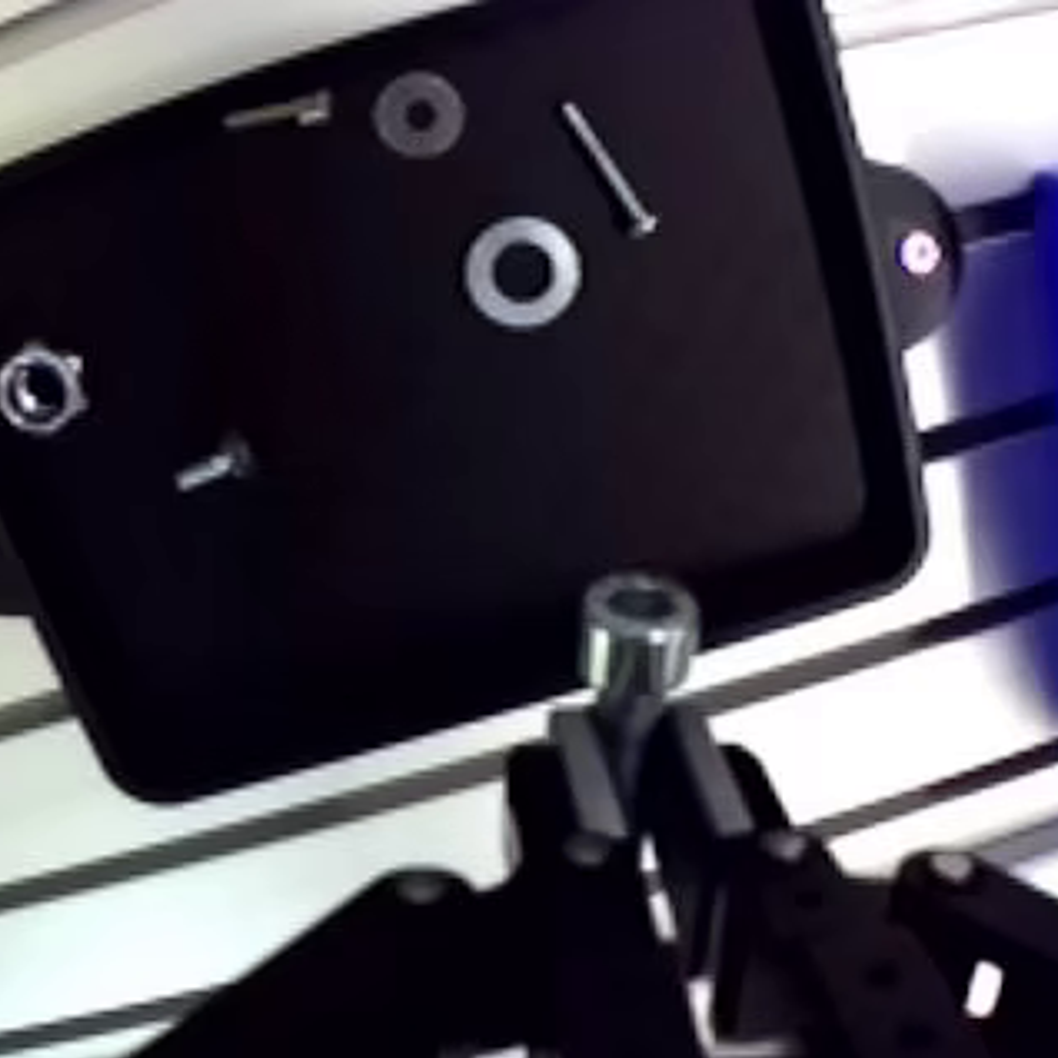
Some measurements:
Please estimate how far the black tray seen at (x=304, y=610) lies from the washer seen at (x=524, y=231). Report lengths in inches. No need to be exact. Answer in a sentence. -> The actual distance between the black tray seen at (x=304, y=610) and the washer seen at (x=524, y=231) is close to 4 in.
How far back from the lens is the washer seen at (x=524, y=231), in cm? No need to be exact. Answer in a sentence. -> The washer seen at (x=524, y=231) lies at roughly 25 cm from the camera.
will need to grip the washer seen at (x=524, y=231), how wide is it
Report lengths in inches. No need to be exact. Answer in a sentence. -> The width across the washer seen at (x=524, y=231) works out to 1 in.
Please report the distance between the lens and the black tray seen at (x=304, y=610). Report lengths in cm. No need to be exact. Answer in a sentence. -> The black tray seen at (x=304, y=610) is at a depth of 29 cm.
